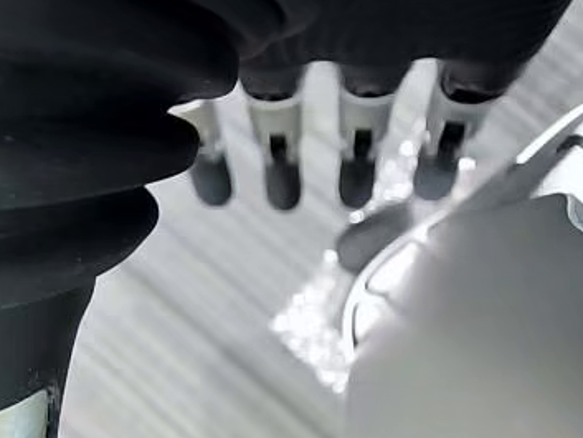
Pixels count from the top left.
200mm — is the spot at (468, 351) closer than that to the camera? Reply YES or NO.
YES.

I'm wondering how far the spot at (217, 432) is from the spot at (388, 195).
Approx. 340mm.

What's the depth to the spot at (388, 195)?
Approx. 570mm.

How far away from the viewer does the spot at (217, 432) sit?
Approx. 569mm.

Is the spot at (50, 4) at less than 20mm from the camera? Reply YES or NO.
NO.

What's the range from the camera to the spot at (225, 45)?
Approx. 63mm.

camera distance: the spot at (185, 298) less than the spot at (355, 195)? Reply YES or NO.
NO.

